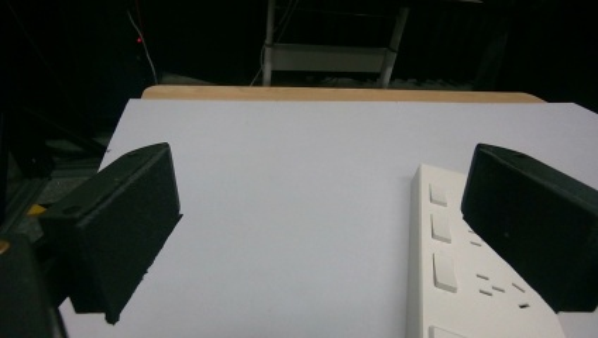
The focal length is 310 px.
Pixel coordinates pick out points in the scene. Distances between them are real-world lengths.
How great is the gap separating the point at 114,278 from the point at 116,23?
1.689 metres

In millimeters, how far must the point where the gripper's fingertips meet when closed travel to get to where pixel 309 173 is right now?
220

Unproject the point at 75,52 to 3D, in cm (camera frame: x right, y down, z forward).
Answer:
(-101.8, -53.1, 138.1)

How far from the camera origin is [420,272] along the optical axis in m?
0.216

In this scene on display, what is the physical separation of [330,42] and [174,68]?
42.33 inches

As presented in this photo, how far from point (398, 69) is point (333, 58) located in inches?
37.68

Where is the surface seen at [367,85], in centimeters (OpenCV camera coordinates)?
(54.8, -67.7, 245.8)

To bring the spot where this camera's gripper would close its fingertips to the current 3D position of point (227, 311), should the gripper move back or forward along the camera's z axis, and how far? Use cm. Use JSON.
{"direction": "forward", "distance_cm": 8.8}

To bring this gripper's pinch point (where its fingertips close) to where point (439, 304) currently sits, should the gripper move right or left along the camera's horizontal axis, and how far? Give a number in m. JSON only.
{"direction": "right", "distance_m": 0.080}

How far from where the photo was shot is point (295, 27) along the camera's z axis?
2.065m

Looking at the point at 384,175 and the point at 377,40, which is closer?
the point at 384,175

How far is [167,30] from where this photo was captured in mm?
1852

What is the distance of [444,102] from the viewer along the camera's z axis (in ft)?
1.811

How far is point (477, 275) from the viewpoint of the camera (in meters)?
0.218

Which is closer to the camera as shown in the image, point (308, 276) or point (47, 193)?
point (308, 276)

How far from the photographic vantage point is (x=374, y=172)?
0.347 metres

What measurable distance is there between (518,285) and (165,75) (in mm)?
2191

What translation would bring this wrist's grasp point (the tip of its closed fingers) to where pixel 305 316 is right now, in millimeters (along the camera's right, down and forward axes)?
(-6, 96, 92)

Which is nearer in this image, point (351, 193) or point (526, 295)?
point (526, 295)

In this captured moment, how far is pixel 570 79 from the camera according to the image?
1.072m

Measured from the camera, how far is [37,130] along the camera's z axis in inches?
49.50

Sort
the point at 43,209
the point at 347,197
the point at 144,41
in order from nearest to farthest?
the point at 347,197 → the point at 43,209 → the point at 144,41

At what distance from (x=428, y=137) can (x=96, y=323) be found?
0.416 meters

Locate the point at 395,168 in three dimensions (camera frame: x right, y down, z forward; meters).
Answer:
(0.113, -0.001, 0.358)

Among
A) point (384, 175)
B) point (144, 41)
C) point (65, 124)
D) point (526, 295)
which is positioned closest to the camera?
point (526, 295)

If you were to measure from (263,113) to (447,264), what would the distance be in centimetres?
30.7

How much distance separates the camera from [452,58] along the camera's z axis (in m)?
2.590
